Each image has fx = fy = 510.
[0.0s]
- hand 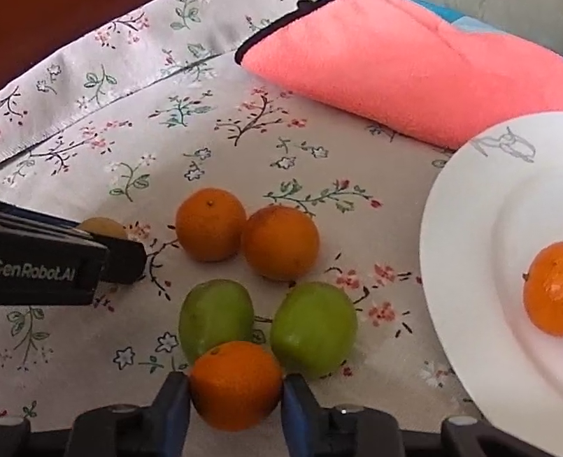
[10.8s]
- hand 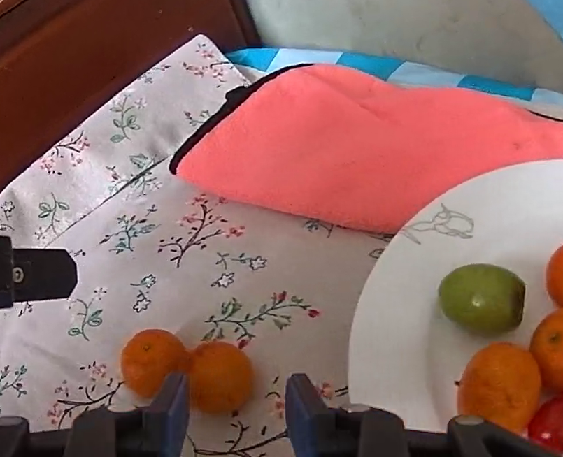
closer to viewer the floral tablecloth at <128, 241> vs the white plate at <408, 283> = The white plate.
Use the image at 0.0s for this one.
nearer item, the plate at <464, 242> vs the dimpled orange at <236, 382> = The dimpled orange.
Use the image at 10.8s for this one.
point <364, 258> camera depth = 0.255 m.
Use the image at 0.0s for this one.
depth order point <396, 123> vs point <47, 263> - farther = Point <396, 123>.
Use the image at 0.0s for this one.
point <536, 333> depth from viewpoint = 0.177 m.
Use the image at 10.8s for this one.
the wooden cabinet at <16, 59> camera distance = 0.332 m.
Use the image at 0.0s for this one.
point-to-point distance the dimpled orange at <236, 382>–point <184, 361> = 0.072 m.
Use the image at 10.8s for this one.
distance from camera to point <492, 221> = 0.230 m.
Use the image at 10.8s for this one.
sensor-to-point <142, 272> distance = 0.289 m.
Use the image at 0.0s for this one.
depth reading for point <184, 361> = 0.195 m.
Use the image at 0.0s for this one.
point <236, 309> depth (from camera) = 0.182 m.
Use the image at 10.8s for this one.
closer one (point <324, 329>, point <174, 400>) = Point <174, 400>.
